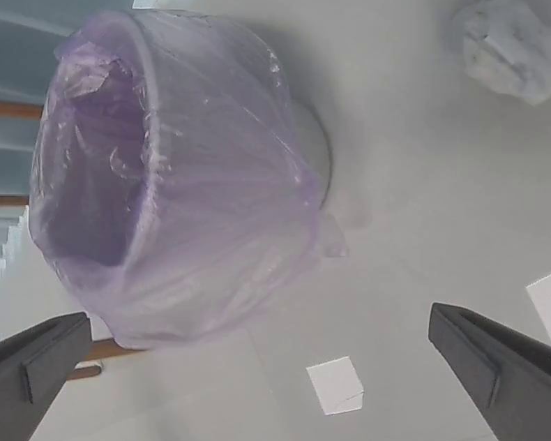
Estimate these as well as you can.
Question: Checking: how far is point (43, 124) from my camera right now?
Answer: 30.4 centimeters

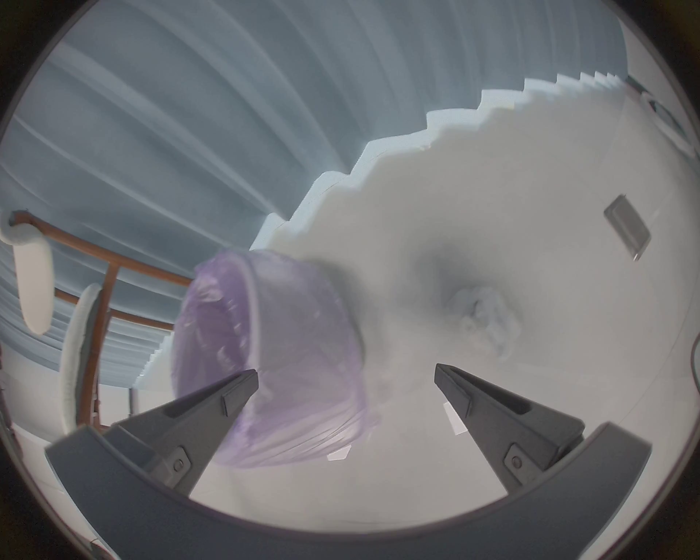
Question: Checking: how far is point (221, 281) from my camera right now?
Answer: 18.7 centimeters

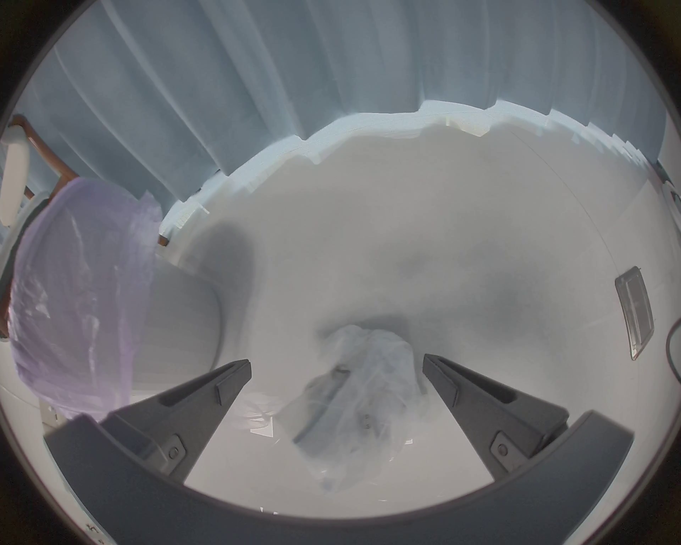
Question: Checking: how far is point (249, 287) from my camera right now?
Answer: 24.3 centimeters

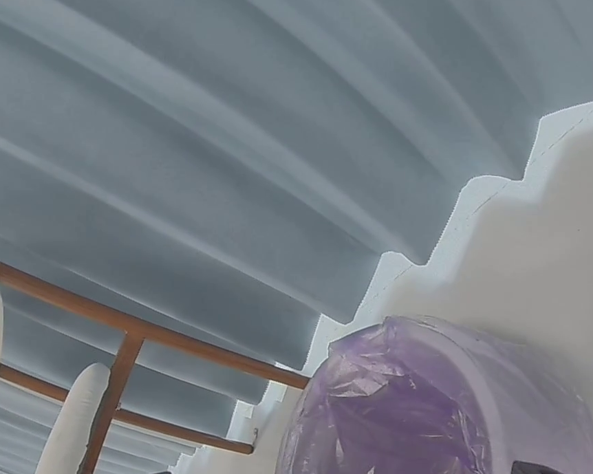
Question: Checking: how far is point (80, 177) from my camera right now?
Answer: 48.6 centimeters

